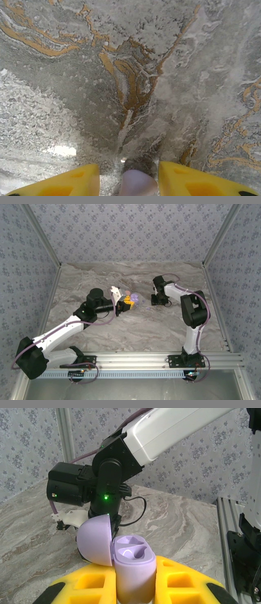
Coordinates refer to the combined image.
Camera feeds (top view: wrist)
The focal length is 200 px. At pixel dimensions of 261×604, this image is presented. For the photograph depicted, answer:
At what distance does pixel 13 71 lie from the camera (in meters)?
0.085

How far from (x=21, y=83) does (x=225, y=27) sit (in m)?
0.088

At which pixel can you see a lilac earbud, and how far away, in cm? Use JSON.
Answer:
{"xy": [135, 187], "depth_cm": 8.9}

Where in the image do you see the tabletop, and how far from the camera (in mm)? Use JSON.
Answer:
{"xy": [166, 52], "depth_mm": 78}

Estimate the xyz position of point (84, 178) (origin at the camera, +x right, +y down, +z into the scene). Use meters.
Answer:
(-0.018, 0.031, 0.074)

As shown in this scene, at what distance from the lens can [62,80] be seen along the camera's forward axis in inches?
3.33

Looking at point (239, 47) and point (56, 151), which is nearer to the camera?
point (239, 47)

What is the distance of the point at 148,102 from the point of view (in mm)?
85

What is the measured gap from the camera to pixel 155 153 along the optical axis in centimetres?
9.2

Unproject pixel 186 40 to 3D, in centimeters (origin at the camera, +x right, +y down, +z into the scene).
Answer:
(2.1, -2.2, 7.6)

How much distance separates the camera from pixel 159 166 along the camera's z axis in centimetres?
9.1

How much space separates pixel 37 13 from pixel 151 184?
0.089 m

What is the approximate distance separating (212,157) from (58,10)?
0.091 m

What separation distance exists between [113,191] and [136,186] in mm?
18

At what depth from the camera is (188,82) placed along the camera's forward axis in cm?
8.1

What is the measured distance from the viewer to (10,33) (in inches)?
3.17

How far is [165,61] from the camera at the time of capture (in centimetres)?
7.9
